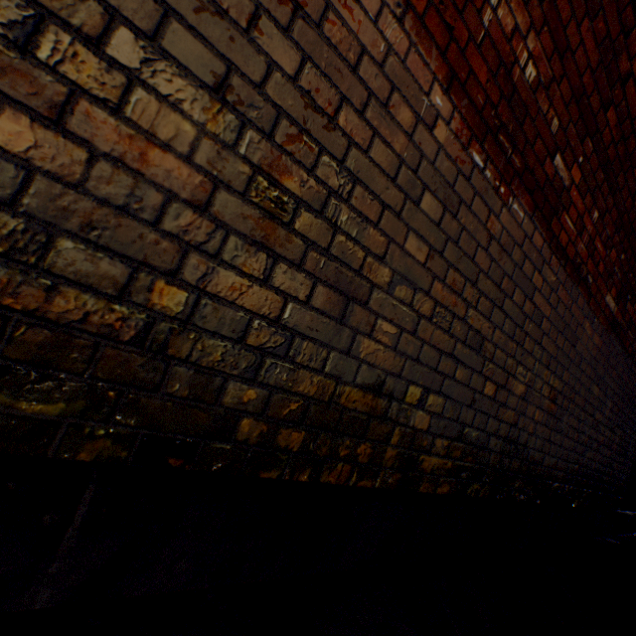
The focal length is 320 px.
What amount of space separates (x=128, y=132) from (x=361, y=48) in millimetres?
783

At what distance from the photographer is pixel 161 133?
735 mm

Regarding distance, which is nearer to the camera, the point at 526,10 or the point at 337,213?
the point at 337,213

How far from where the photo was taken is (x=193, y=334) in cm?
83

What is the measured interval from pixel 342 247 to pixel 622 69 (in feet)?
7.71

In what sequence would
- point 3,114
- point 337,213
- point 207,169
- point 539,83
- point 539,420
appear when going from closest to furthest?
point 3,114 < point 207,169 < point 337,213 < point 539,83 < point 539,420

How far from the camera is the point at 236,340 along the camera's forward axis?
0.89 metres

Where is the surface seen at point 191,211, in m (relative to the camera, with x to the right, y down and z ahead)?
(-0.31, -0.27, 0.79)

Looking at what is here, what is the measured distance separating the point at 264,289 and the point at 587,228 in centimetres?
254

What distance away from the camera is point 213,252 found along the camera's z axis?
0.83 m

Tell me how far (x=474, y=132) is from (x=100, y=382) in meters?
1.67

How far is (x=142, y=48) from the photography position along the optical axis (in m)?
0.70

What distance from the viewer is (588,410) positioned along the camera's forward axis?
288cm

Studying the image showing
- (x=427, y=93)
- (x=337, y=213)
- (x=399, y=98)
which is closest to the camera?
(x=337, y=213)

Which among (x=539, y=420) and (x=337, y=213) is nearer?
(x=337, y=213)

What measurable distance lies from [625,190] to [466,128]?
6.72 feet

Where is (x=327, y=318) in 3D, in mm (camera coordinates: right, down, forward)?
(32, 2, 1069)

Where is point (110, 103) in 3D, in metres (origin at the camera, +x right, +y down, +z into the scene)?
(-0.44, -0.46, 0.68)

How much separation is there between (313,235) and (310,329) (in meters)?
0.30

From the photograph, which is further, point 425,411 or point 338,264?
point 425,411

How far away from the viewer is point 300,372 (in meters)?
1.03

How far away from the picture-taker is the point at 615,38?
1812 millimetres

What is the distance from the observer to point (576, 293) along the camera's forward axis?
7.70ft
